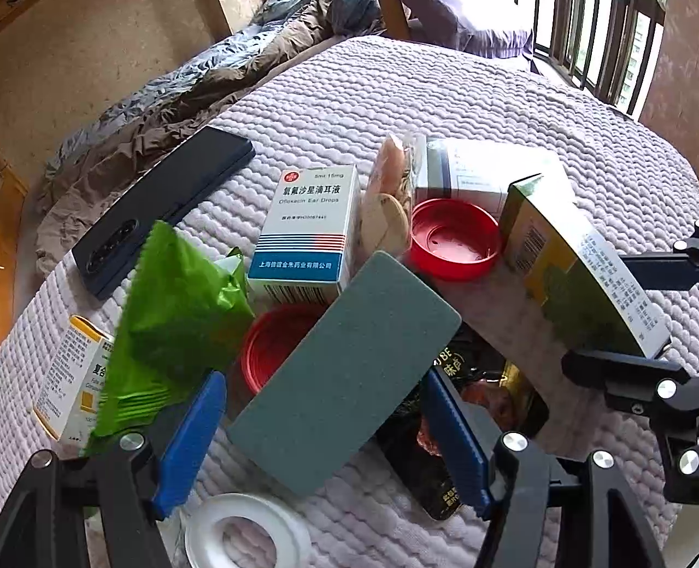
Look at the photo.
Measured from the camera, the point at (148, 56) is 60.0 in away.
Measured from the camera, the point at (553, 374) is 5.1 in away.
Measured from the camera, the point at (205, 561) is 3.5 in away.
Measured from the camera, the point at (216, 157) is 8.7 in away.
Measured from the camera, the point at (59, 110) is 50.7 in away.
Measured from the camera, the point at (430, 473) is 4.5 in away.
